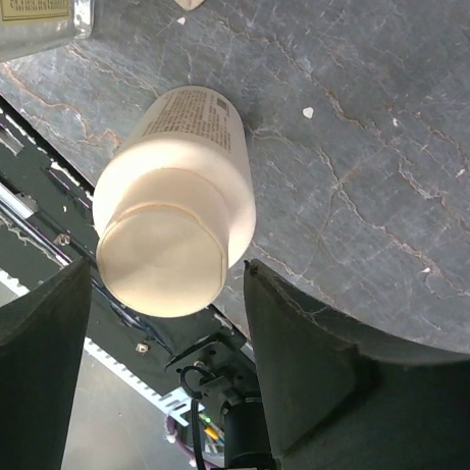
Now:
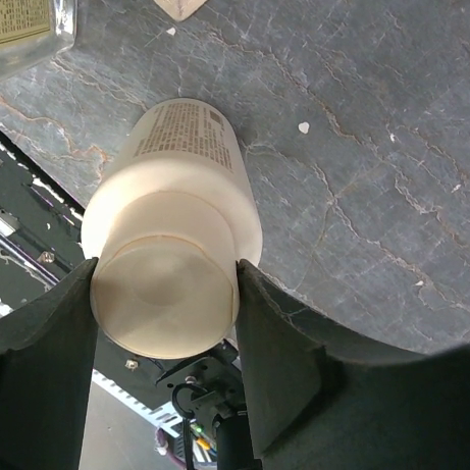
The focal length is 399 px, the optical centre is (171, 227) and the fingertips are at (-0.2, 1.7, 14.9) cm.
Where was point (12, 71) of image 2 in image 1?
[32, 47]
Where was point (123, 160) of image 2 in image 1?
[132, 140]
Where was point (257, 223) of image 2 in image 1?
[251, 199]
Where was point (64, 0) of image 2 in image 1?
out of view
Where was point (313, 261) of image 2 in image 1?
[319, 246]
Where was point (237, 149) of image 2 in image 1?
[241, 133]
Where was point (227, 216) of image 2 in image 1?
[223, 192]
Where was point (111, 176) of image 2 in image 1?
[119, 154]
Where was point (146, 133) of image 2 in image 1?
[155, 116]
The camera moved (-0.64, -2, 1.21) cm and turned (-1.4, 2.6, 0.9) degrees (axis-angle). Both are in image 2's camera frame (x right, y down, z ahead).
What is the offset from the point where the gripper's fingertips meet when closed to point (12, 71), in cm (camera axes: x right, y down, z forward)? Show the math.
Match in image 1: (32, 47)
Lens distortion: small
Without the rotation = (32, 47) rotated by (1.4, -2.6, -0.9) degrees = (7, 34)
Disparity in y = 34 - 71 = -37 px
Pixels from centre = 34 - 227 = -193 px
Depth = (focal length * move down - pixels from centre * move ahead) / disparity = (399 * (-2) - (-193) * 1.21) / (-37) = (-798 - (-233.53)) / (-37) = -564.47 / (-37) = 15.3 cm
Right of the camera = (x - centre x) * depth / focal length = (12 - 171) * 15.3 / 399 = -6.1 cm
Down from the camera = (y - centre y) * depth / focal length = (71 - 227) * 15.3 / 399 = -6.0 cm
From the fingertips = (right, down, depth) - fingertips = (-6.1, -6.0, 15.3) - (-0.2, 1.7, 14.9) = (-5.9, -7.7, 0.4) cm
Between the fingers? no
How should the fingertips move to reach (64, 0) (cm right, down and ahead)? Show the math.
Match in image 1: out of view, so can't triangulate
Depth ~ 20.8 cm
Right of the camera ~ -5.6 cm
Down from the camera ~ -12.0 cm
From the fingertips = (right, down, depth) - fingertips = (-5.6, -12.0, 20.8) - (-0.2, 1.7, 14.9) = (-5.4, -13.7, 5.9) cm
Between the fingers? no
